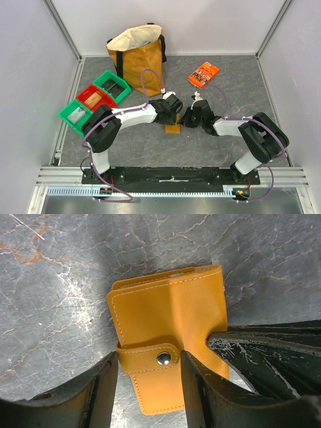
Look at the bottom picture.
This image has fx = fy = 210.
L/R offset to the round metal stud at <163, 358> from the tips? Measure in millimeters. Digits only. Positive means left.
-10

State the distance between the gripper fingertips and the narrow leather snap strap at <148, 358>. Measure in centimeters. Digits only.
0.4

